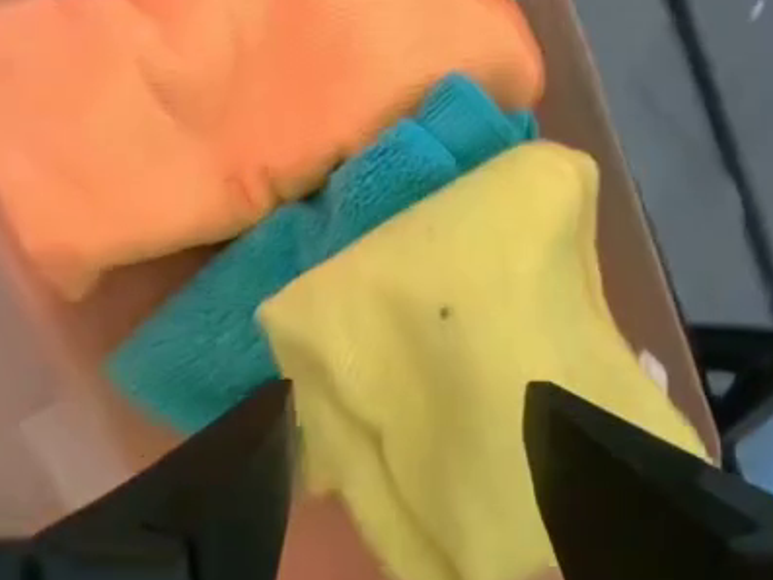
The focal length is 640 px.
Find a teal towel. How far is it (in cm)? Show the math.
Location: (191, 361)
Opposite edges: (144, 410), (487, 95)
Apparent size = sqrt((487 - 144)^2 + (410 - 95)^2) = 466 px
Physical size ≈ 13.5 cm
Distance = focal length * physical size / apparent size = 640 * 13.5 / 466 = 18.5 cm
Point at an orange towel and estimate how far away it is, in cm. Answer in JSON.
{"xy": [164, 102], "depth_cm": 17.5}
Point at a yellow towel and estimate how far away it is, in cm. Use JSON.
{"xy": [450, 312], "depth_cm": 15.1}
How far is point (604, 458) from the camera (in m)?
0.081
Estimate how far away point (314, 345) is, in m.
0.149
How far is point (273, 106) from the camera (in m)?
0.192
